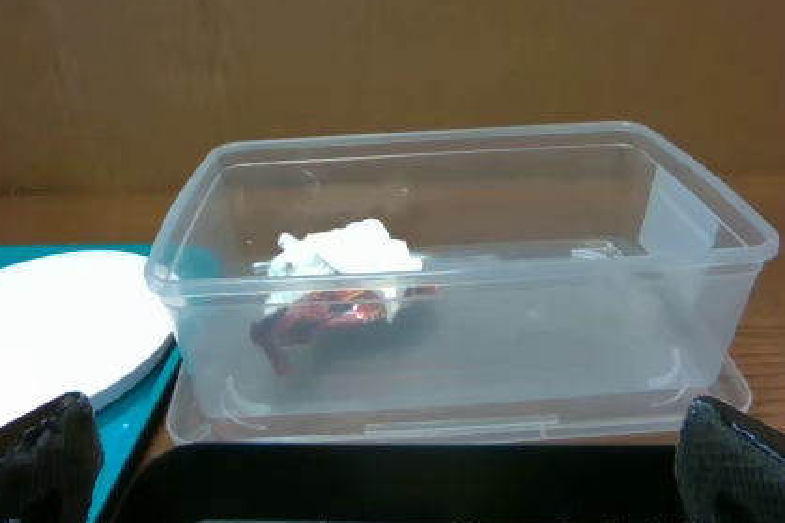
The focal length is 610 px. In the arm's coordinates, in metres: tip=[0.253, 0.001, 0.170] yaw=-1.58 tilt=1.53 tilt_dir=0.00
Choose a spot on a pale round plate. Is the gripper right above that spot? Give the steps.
Pale round plate: at (51, 329)
Where the gripper would land: below the image
Error right in the image ≈ -0.237 m
Error up in the image ≈ 0.256 m
Image right, in the arm's axes = (cos(yaw), sin(yaw)) = (cos(-1.58), sin(-1.58)) = (-0.009, -1.000)
Image up, in the arm's axes = (-sin(yaw), cos(yaw)) = (1.000, -0.009)
Move = error right · image right + error up · image up = -0.237 · (-0.009, -1.000) + 0.256 · (1.000, -0.009) = (0.258, 0.235) m
New position = tip + move = (0.253, 0.001) + (0.258, 0.235) = (0.511, 0.236) m
Length of the move = √(0.258² + 0.235²) = 0.349 m
Lined up (within 0.02 m)? 0.349 ≥ 0.02, so no
